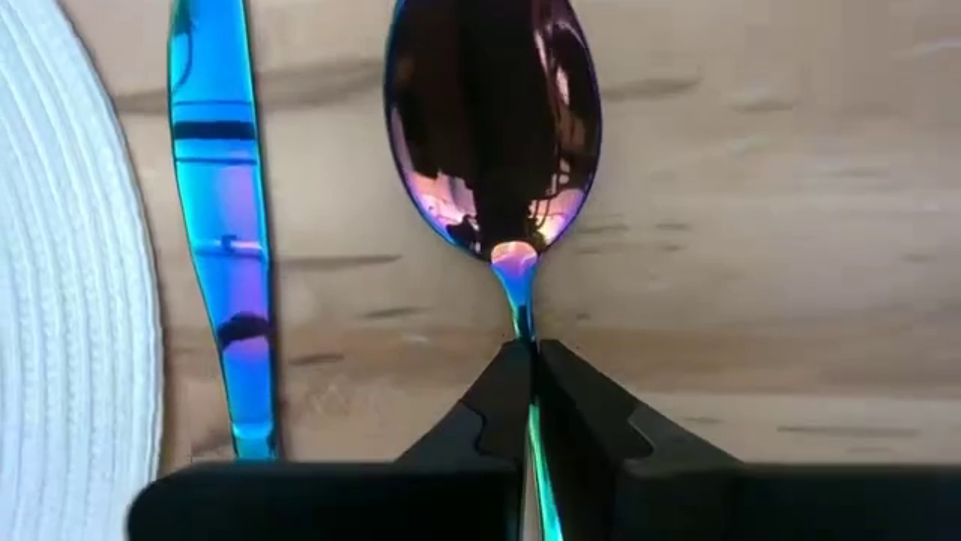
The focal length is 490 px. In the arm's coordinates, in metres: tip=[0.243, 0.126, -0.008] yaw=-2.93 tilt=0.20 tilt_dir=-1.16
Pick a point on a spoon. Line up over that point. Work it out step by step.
Spoon: at (491, 96)
Going straight down, the gripper lands at: (529, 356)
Error right in the image ≈ -0.009 m
Error up in the image ≈ 0.054 m
Image right, in the arm's axes = (cos(yaw), sin(yaw)) = (cos(-2.93), sin(-2.93)) = (-0.978, -0.210)
Image up, in the arm's axes = (-sin(yaw), cos(yaw)) = (0.210, -0.978)
Move = error right * image right + error up * image up = -0.009 * (-0.978, -0.210) + 0.054 * (0.210, -0.978) = (0.020, -0.051) m
Goal = tip + move = (0.243, 0.126) + (0.020, -0.051) = (0.263, 0.075) m
Length of the move = sqrt(0.020^2 + (-0.051)^2) = 0.055 m
Lined up already (within 0.02 m)? 0.055 >= 0.02, so no
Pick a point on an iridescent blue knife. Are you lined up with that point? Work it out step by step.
Iridescent blue knife: at (207, 50)
Going straight down, the gripper lands at: (529, 356)
Error right in the image ≈ -0.071 m
Error up in the image ≈ 0.066 m
Image right, in the arm's axes = (cos(yaw), sin(yaw)) = (cos(-2.93), sin(-2.93)) = (-0.978, -0.210)
Image up, in the arm's axes = (-sin(yaw), cos(yaw)) = (0.210, -0.978)
Move = error right * image right + error up * image up = -0.071 * (-0.978, -0.210) + 0.066 * (0.210, -0.978) = (0.083, -0.050) m
Goal = tip + move = (0.243, 0.126) + (0.083, -0.050) = (0.326, 0.076) m
Length of the move = sqrt(0.083^2 + (-0.050)^2) = 0.097 m
Lined up (within 0.02 m)? 0.097 >= 0.02, so no
